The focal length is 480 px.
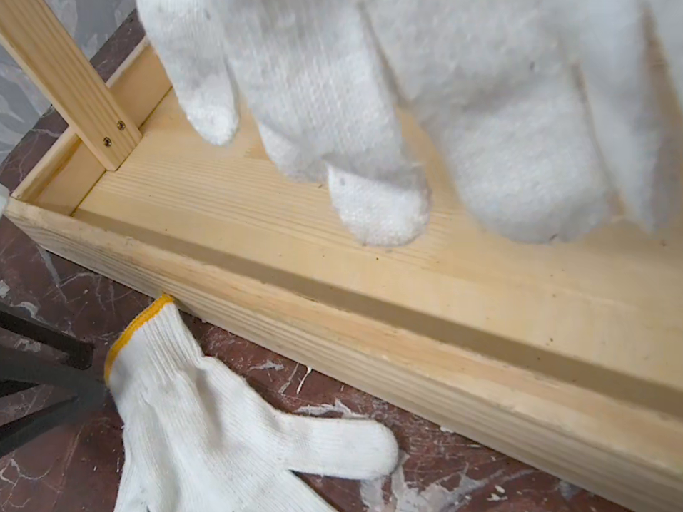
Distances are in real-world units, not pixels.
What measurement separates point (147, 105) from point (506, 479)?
1.519 feet

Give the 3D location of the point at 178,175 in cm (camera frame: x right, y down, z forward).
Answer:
(-14.6, -6.5, 41.8)

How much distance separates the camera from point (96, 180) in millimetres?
462

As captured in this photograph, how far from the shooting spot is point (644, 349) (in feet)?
0.708

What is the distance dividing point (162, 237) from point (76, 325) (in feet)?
0.314

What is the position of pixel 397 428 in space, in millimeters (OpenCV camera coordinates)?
(26, 79, 232)

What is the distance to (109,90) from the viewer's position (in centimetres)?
44.5

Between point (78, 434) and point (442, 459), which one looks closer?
point (442, 459)

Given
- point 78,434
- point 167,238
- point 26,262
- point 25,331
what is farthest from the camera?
point 26,262

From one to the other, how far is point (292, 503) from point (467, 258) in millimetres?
150

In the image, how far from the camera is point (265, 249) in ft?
1.070

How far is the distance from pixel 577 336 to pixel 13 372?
0.271 m

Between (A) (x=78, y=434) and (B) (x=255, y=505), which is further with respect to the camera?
(A) (x=78, y=434)

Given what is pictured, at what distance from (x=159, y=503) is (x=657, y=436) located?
8.56 inches

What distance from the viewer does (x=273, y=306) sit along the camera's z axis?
23.3 centimetres

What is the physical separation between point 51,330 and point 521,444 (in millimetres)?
270

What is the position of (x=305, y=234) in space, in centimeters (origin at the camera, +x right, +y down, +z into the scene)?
(-2.6, -1.2, 32.2)

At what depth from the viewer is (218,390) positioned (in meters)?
0.267

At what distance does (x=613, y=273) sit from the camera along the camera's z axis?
0.241 m

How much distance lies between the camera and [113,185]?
1.472ft

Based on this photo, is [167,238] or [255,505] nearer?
[255,505]

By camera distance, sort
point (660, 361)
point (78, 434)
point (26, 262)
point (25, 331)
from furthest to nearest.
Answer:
point (26, 262)
point (78, 434)
point (25, 331)
point (660, 361)

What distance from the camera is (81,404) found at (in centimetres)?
25.0
